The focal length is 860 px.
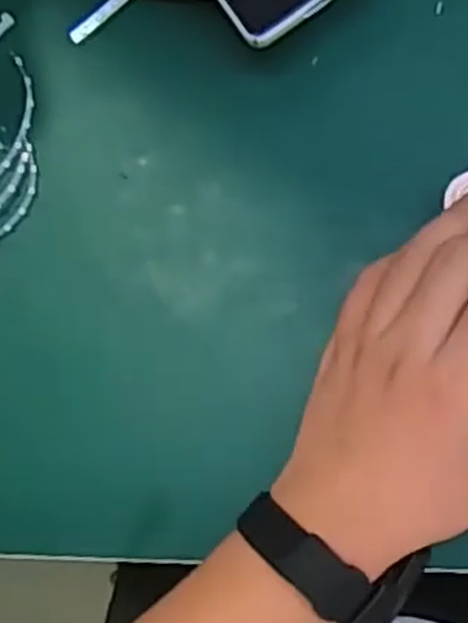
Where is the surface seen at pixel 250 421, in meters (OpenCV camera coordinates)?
(0.010, 0.061, 0.472)

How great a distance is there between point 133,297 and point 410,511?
0.198m

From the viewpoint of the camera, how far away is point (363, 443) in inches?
14.38

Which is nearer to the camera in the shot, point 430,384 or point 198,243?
point 430,384

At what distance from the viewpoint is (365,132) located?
0.484 meters

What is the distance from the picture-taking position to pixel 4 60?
50.2cm

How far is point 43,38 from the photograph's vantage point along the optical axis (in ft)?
1.640

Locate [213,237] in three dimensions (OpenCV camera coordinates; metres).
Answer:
(-0.010, -0.040, 0.474)

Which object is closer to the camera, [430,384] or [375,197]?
[430,384]

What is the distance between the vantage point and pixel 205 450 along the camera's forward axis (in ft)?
1.559

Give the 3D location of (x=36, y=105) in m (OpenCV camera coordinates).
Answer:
(-0.106, -0.112, 0.498)

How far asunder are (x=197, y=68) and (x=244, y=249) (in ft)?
0.331

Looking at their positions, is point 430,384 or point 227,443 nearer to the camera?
point 430,384

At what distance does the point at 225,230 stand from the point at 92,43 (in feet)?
0.417

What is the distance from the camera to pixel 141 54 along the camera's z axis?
0.489m

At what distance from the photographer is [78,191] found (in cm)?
49.2

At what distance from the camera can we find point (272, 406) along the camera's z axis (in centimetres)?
47.1

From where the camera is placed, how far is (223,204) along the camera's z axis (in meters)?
0.475

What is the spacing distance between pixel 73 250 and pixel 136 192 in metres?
0.047

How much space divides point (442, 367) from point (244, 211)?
165 mm

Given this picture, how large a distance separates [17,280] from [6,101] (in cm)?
9.8
